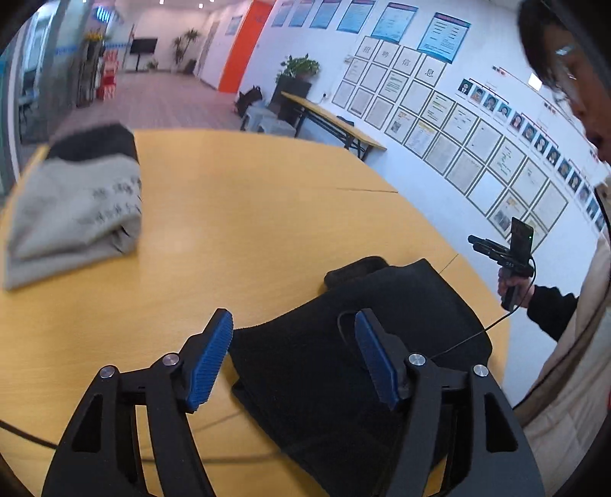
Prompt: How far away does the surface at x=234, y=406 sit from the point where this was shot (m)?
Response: approximately 0.208 m

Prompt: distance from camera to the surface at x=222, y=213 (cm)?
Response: approximately 41.5 cm

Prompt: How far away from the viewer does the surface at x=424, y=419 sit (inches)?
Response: approximately 1.8 in

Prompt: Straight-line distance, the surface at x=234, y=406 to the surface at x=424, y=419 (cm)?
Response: approximately 22.7 cm

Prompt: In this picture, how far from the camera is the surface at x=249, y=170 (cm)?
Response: approximately 56.5 cm

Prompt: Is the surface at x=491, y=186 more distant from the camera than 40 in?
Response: yes

